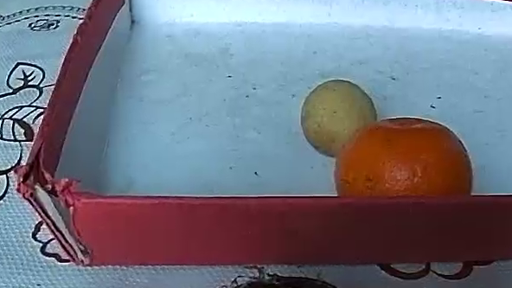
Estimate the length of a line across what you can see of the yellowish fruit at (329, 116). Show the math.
True size ≈ 2.8 cm
Endpoints: (305, 138), (362, 89)
Size in the image = sqrt((362 - 305)^2 + (138 - 89)^2) = 75 px
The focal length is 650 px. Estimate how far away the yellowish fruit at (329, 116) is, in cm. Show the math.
Distance from the camera = focal length * true size / size in the image = 650 * 2.8 / 75 = 24.3 cm
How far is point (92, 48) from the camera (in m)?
0.260
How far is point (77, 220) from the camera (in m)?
0.174
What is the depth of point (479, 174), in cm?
23.3
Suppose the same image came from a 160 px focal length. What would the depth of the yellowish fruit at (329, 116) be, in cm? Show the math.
Distance from the camera = focal length * true size / size in the image = 160 * 2.8 / 75 = 6.0 cm
